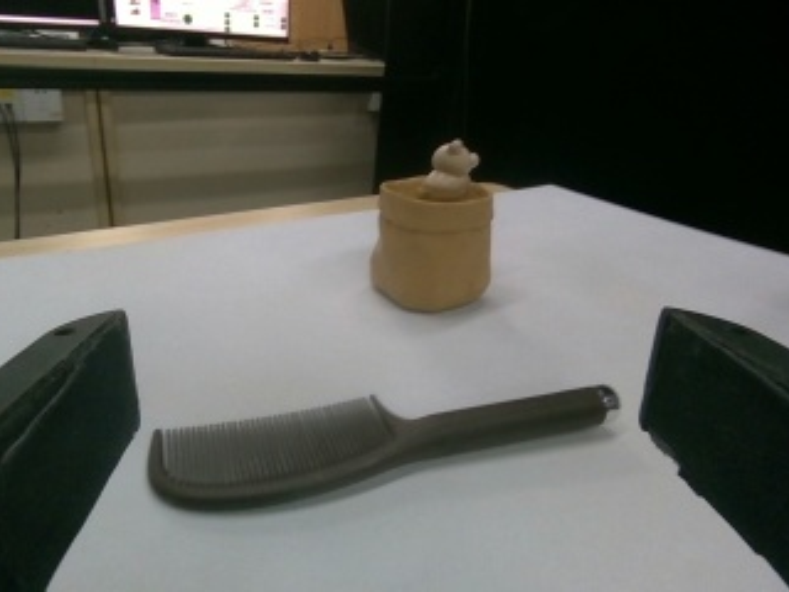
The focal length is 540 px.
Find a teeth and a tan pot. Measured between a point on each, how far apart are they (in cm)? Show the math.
Teeth: pixel (262, 450), depth ≈ 22.9 cm
Tan pot: pixel (432, 260), depth ≈ 34.1 cm
Offset across the image ≈ 12.9 cm
Depth offset = 34.1 − 22.9 = 11.2 cm
Distance = √(offset across the image² + depth offset²) = √(12.9² + 11.2²) = 17.1 cm
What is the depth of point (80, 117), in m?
1.327
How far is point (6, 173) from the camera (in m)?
1.285
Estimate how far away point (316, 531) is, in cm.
19.9
